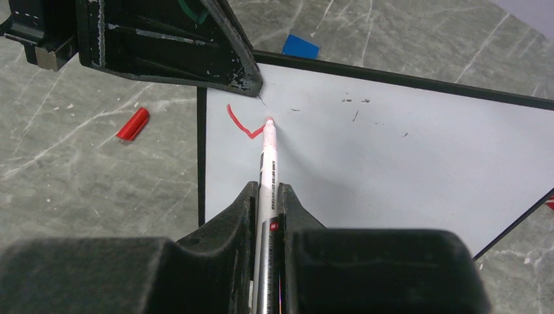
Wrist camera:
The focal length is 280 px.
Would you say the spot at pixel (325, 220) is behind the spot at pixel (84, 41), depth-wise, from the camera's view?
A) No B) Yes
B)
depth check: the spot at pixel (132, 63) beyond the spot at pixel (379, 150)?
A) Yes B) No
B)
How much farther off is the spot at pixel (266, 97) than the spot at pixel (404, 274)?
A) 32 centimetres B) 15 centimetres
B)
